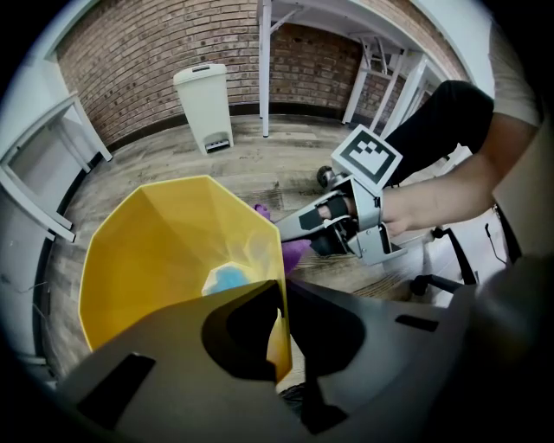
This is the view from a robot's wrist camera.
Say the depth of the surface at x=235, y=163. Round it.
around 56 cm
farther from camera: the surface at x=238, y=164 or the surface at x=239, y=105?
the surface at x=239, y=105
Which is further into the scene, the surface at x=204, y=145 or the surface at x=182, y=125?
the surface at x=182, y=125
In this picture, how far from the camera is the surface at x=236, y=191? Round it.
around 48 cm
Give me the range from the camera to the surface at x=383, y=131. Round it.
around 64 cm
